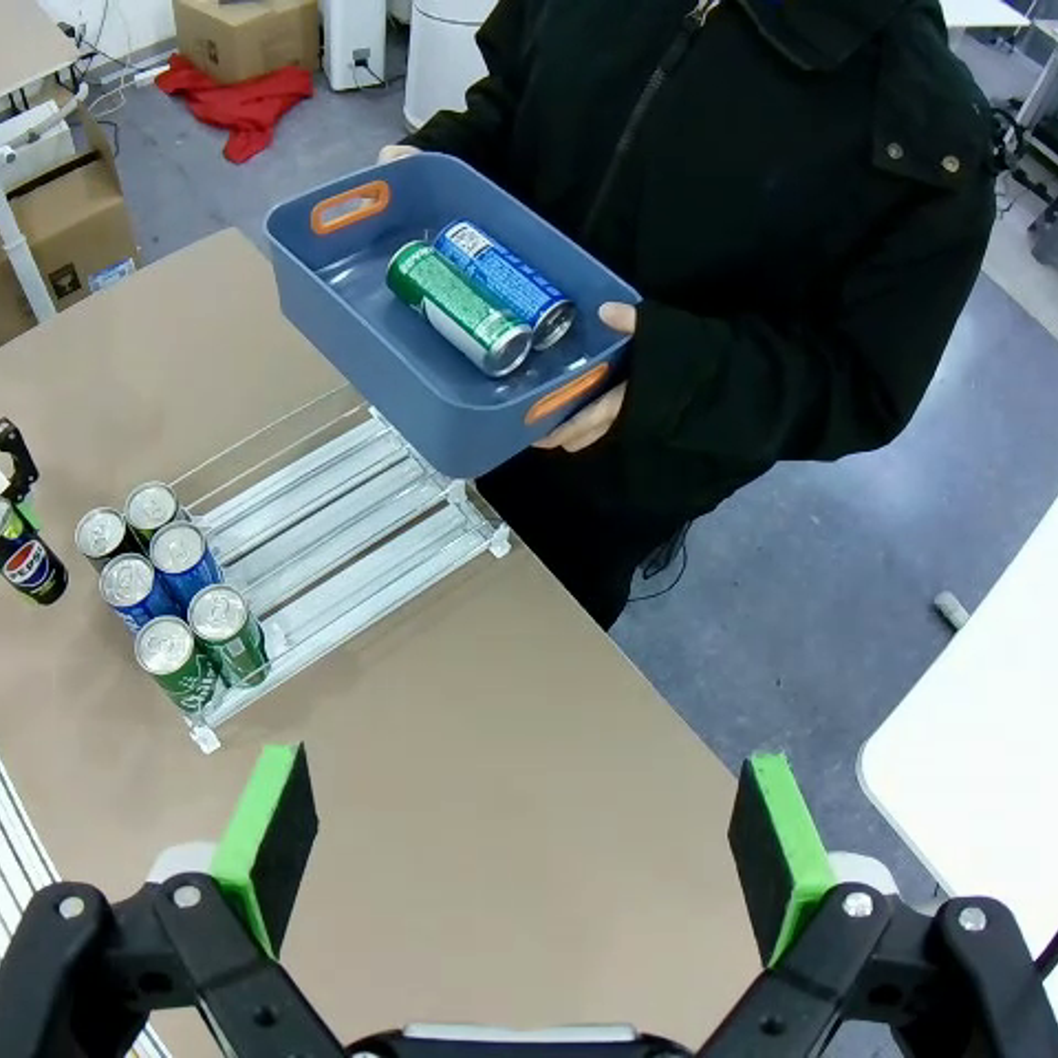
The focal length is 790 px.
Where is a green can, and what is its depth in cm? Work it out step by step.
Position in the image: (494, 340)
Edge pixels: (438, 332), (473, 289)
Apparent span = sqrt((473 - 438)**2 + (332 - 289)**2) = 55 px
Real span ~ 4.6 cm
Distance = focal length * real span / apparent span = 790 * 4.6 / 55 = 66.1 cm
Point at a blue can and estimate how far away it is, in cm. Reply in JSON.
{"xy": [494, 270], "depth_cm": 63.4}
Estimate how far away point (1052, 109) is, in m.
3.314
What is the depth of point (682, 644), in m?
1.802
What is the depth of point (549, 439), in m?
0.611
